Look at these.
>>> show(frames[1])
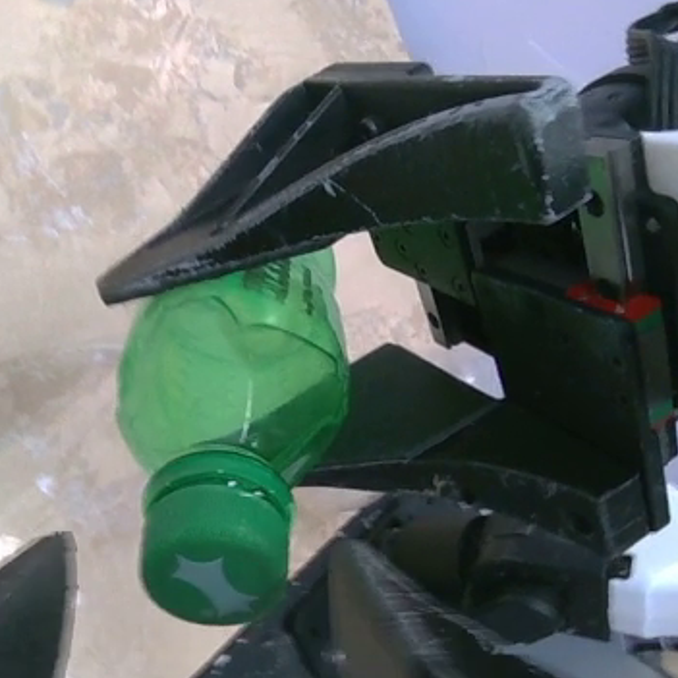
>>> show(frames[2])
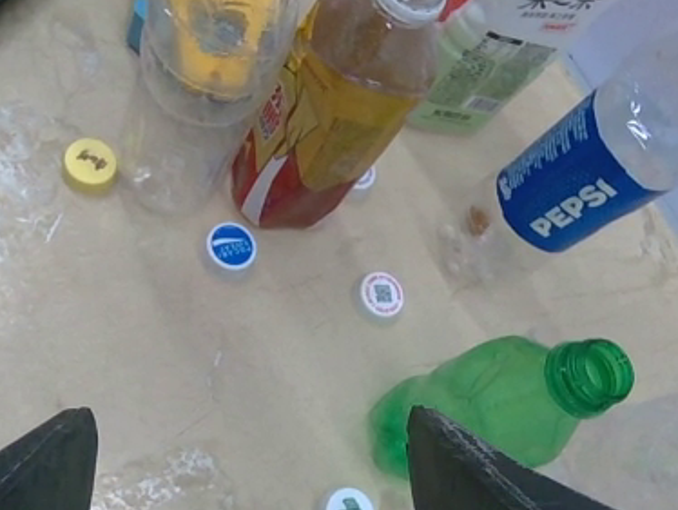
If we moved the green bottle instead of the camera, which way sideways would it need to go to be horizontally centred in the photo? Left.
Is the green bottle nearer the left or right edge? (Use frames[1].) Left.
